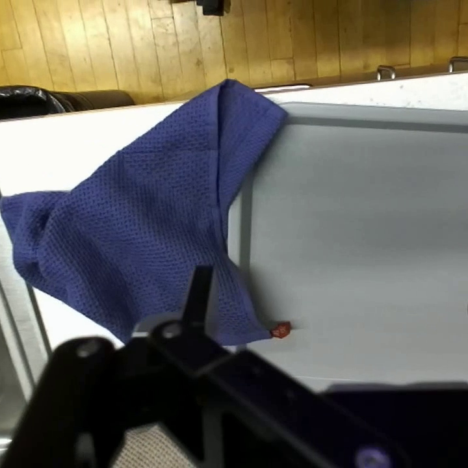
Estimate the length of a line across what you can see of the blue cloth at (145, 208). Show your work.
True size ≈ 21.2 cm
Endpoints: (3, 198), (226, 214)
Size in the image = sqrt((226 - 3)^2 + (214 - 198)^2) = 224 px
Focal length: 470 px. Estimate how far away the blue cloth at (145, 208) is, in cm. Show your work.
Distance = focal length * true size / size in the image = 470 * 21.2 / 224 = 44.5 cm
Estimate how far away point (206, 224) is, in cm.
44.5
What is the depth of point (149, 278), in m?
0.455
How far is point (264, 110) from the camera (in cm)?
39.7
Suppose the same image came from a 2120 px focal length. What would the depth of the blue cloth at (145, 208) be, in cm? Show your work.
Distance = focal length * true size / size in the image = 2120 * 21.2 / 224 = 200.6 cm
